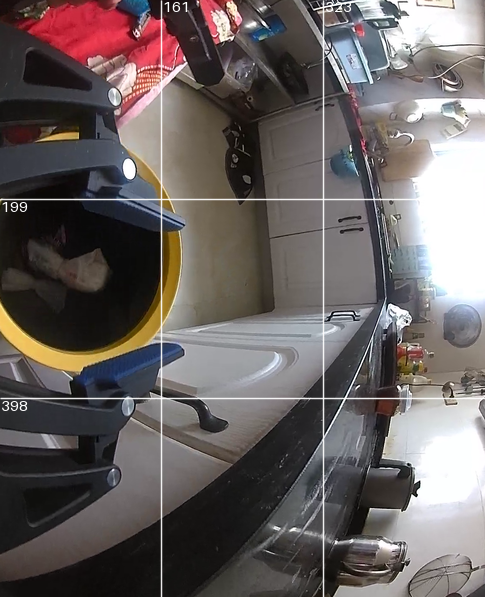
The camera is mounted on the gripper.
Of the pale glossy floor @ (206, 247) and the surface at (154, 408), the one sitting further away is the pale glossy floor @ (206, 247).
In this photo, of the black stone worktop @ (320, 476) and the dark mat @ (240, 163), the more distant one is the dark mat.
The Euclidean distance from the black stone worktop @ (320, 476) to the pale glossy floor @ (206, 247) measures 113 centimetres.
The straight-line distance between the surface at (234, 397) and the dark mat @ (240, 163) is 147 centimetres.
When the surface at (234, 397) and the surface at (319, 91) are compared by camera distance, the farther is the surface at (319, 91).
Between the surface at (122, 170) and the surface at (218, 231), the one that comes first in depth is the surface at (122, 170).
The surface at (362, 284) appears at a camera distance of 119 centimetres.
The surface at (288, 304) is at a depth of 143 centimetres.
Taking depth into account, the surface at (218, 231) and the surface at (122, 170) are 122 centimetres apart.
